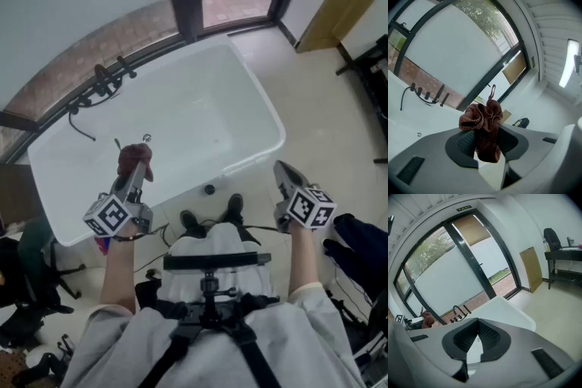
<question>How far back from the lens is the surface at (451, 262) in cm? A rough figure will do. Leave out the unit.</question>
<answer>95</answer>
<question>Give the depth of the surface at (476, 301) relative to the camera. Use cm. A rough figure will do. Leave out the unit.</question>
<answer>132</answer>
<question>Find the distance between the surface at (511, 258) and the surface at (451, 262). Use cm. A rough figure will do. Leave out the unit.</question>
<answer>132</answer>
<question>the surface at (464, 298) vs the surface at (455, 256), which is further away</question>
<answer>surface at (464, 298)</answer>
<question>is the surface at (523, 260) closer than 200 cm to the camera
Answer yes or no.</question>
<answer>Yes.</answer>
